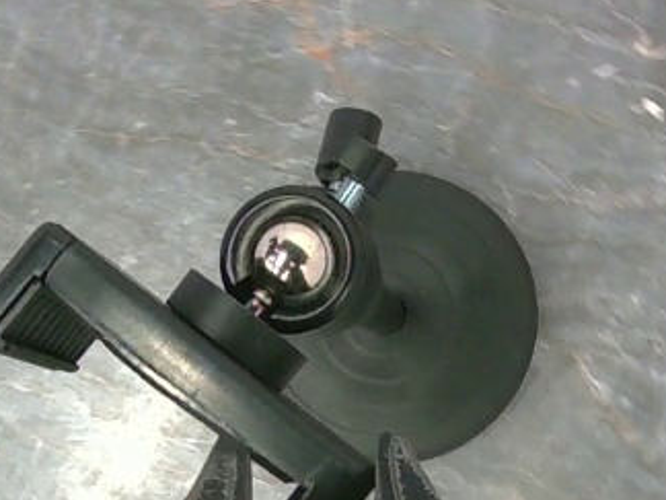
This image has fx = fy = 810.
* **measured distance point (9, 385) to point (486, 486) (millimetres):** 201
* **point (9, 385) camera depth (millimetres):** 333
* **distance from camera to point (650, 313) (millimetres):** 305
* **nearer of point (225, 492) and point (196, 149):** point (225, 492)
* **point (486, 486) z-depth (millimetres):** 300
* **distance camera to point (562, 25) (millimetres):** 330
* **point (523, 184) range from camera (millimetres):** 320
